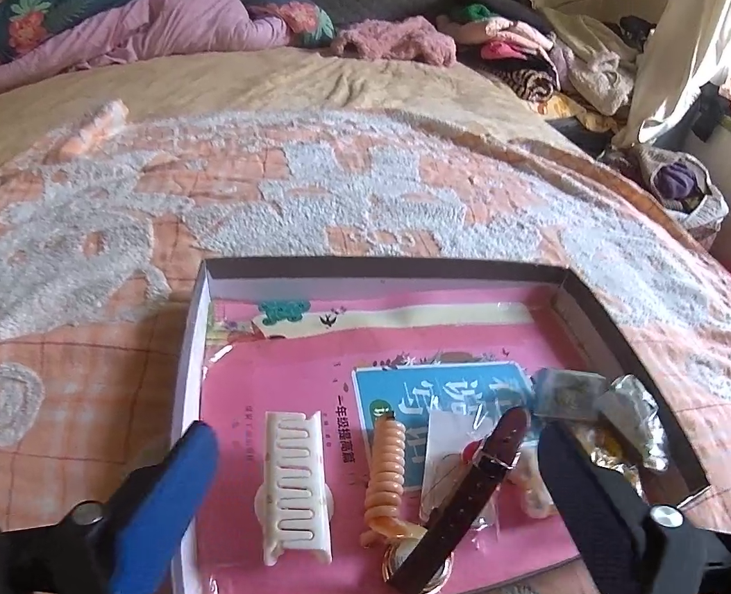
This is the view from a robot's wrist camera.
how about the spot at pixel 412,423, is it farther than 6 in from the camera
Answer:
Yep.
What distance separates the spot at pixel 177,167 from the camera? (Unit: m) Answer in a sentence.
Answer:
The distance between the lens and the spot at pixel 177,167 is 0.456 m.
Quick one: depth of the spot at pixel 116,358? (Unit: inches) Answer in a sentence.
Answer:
From the viewpoint of this photo, the spot at pixel 116,358 is 9.5 in away.
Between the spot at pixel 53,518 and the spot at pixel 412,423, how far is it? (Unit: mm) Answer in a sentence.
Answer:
A string stretched from the spot at pixel 412,423 to the spot at pixel 53,518 would measure 214 mm.
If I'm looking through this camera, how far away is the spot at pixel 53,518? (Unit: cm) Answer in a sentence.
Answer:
The range from the camera to the spot at pixel 53,518 is 15.7 cm.
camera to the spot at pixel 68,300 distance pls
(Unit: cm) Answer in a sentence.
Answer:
The range from the camera to the spot at pixel 68,300 is 27.1 cm.
